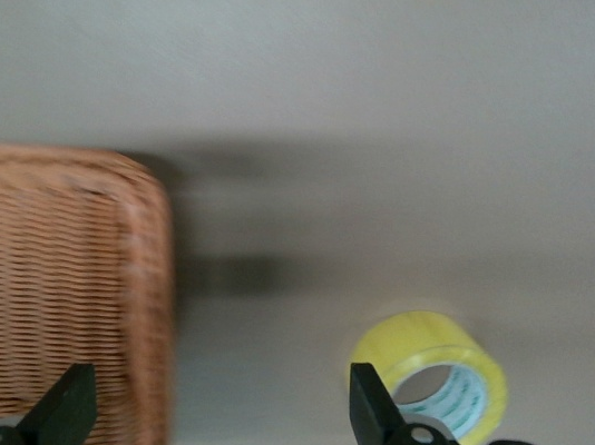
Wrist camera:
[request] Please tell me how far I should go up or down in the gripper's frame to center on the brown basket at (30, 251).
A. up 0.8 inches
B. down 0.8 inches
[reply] A. up 0.8 inches
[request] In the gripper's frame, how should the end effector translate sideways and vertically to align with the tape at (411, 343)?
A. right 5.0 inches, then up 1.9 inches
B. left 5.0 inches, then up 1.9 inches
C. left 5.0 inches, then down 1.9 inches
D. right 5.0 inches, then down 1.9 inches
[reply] D. right 5.0 inches, then down 1.9 inches
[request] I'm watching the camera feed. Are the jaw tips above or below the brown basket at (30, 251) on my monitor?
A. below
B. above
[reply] A. below
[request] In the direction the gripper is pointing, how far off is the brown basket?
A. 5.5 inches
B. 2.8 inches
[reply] A. 5.5 inches
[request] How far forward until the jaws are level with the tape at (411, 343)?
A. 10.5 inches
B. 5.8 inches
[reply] B. 5.8 inches
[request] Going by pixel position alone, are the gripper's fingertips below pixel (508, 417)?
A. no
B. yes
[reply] A. no
